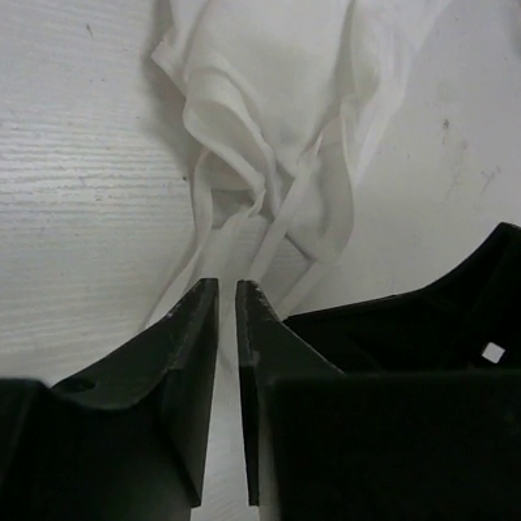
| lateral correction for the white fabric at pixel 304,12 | right 4 centimeters |
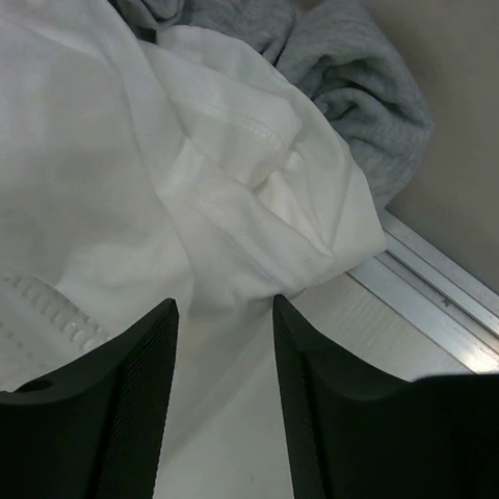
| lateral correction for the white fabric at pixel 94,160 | left 4 centimeters |
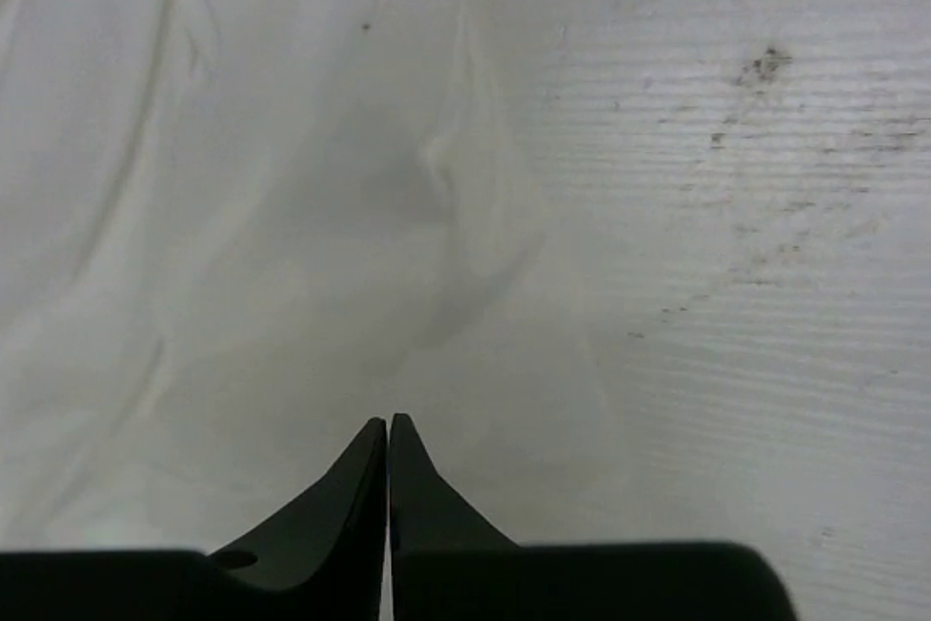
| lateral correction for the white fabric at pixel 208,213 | left 5 centimeters |
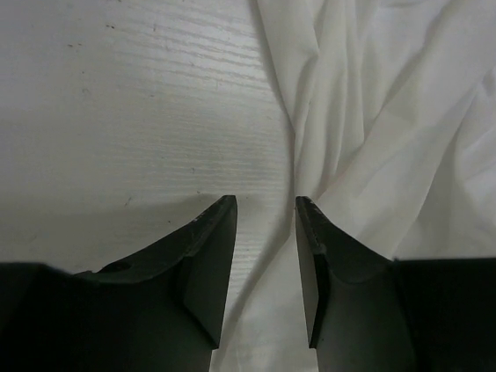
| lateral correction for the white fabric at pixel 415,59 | right 9 centimeters |
